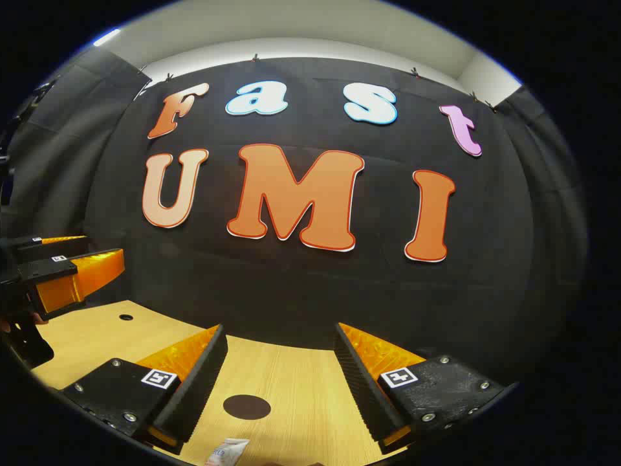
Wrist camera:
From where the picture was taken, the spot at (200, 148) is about 56.7 centimeters away.
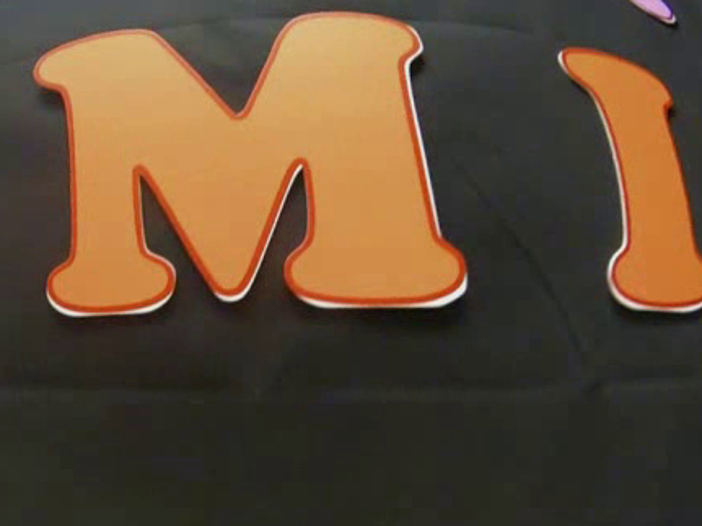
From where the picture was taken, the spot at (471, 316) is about 42.6 centimeters away.
